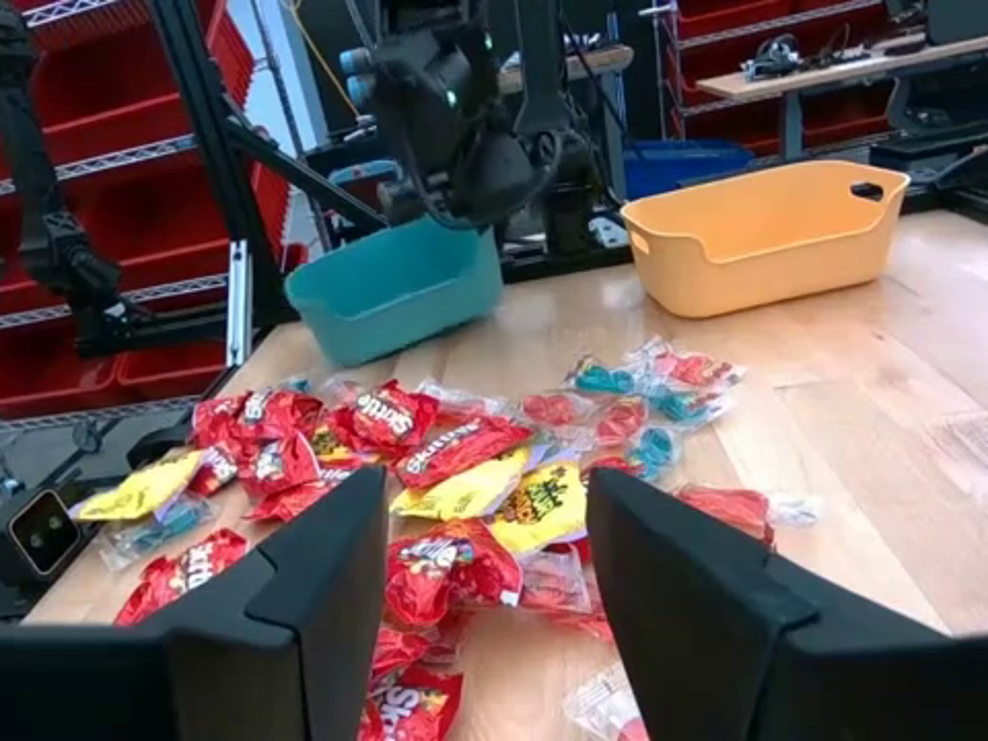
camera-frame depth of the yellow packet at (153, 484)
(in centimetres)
45.9 centimetres
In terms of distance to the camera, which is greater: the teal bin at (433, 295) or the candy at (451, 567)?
the teal bin
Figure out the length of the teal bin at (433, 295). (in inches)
7.3 inches
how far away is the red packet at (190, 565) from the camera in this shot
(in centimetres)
38.0 centimetres
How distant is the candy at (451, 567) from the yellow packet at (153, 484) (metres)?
0.261 metres
